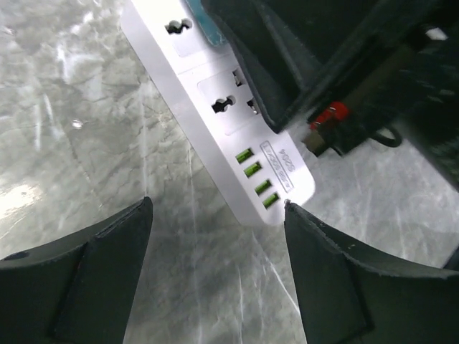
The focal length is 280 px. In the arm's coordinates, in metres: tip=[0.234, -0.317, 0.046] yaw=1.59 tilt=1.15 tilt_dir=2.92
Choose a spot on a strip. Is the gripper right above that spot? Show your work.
Strip: pixel (223, 122)
Going straight down, the gripper lands at: (195, 211)
Offset right in the image ≈ 0.002 m
Offset up in the image ≈ 0.048 m
Image right, in the arm's axes = (cos(yaw), sin(yaw)) = (cos(1.59), sin(1.59)) = (-0.019, 1.000)
Image up, in the arm's axes = (-sin(yaw), cos(yaw)) = (-1.000, -0.019)
Move = offset right * image right + offset up * image up = 0.002 * (-0.019, 1.000) + 0.048 * (-1.000, -0.019) = (-0.048, 0.001) m
Target = tip + move = (0.234, -0.317) + (-0.048, 0.001) = (0.186, -0.316) m
Distance to move = sqrt((-0.048)^2 + 0.001^2) = 0.048 m
Lined up (within 0.02 m)? 0.048 >= 0.02, so no
